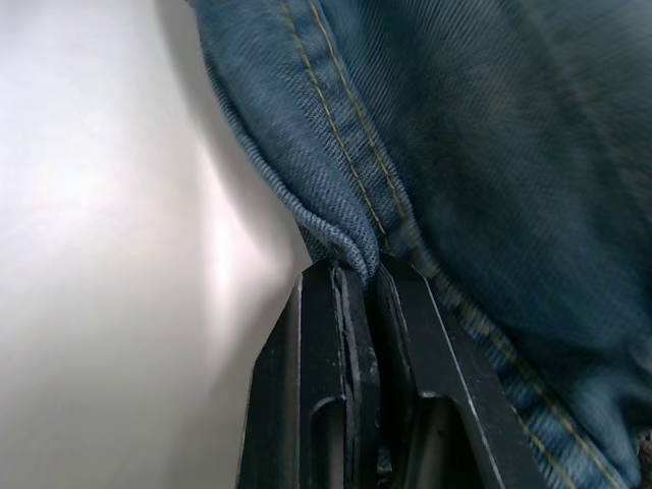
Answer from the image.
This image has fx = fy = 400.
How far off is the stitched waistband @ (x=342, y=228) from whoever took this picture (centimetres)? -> 8.3 cm
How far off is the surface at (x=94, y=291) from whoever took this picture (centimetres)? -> 9.1 cm
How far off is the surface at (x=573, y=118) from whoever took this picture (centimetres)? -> 7.0 cm
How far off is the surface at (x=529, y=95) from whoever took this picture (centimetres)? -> 7.5 cm
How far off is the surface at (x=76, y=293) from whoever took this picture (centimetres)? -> 9.0 cm
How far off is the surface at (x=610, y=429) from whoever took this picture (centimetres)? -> 7.4 cm
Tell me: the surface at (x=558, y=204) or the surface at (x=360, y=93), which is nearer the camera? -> The surface at (x=558, y=204)
